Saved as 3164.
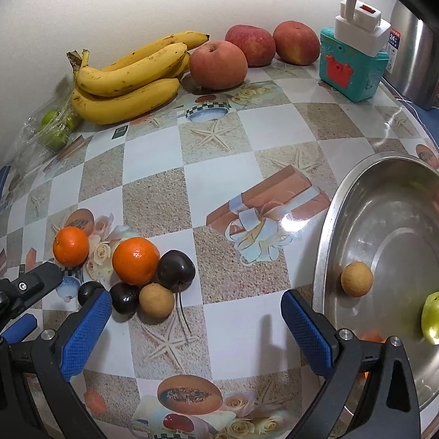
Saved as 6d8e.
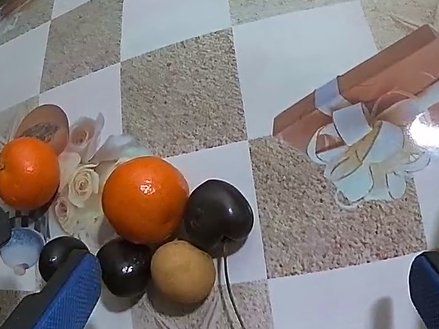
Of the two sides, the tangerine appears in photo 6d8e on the left.
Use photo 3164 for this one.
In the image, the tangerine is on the left.
